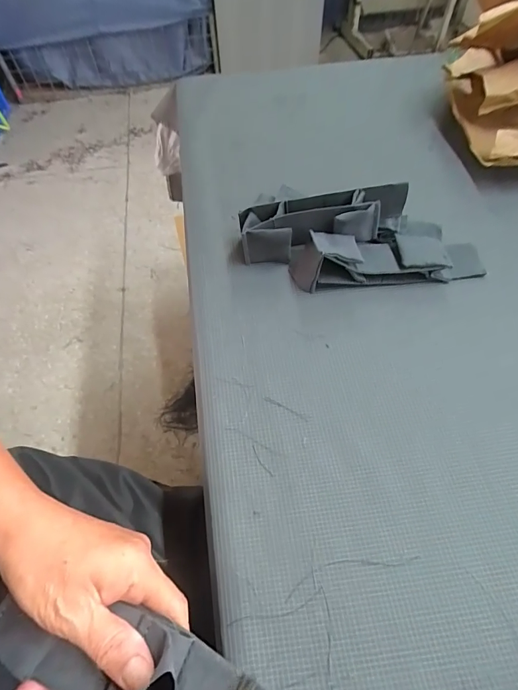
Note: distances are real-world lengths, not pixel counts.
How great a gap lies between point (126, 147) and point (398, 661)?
107.25 inches

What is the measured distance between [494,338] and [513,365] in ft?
0.101

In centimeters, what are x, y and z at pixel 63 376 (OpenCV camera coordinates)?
(-67.2, 10.8, 129.6)

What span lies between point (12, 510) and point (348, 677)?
226 mm

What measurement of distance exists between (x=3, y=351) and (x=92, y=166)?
4.474ft

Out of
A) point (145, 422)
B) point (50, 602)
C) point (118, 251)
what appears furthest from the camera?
point (118, 251)

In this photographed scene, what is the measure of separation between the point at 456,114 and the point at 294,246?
0.356m

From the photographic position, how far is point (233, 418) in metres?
0.329

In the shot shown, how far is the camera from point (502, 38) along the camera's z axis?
0.530 metres

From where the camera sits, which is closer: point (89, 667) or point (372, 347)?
point (89, 667)

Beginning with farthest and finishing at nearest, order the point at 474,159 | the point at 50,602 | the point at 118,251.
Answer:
the point at 118,251 > the point at 474,159 > the point at 50,602

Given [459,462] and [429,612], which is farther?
[459,462]

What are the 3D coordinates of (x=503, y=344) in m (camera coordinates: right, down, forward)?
(0.241, -0.001, 0.371)

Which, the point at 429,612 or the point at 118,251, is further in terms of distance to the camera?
the point at 118,251

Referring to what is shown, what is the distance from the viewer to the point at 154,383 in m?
1.286

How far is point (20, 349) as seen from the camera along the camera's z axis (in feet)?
4.672

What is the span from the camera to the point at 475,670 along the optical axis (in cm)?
23.8

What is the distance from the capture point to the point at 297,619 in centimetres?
25.3

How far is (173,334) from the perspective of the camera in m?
1.399

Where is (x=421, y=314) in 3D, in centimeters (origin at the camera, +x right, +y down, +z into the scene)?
(16.3, -3.0, 37.8)

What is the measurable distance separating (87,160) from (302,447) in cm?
253.2

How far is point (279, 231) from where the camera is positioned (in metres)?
0.390

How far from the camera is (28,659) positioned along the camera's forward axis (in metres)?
0.190
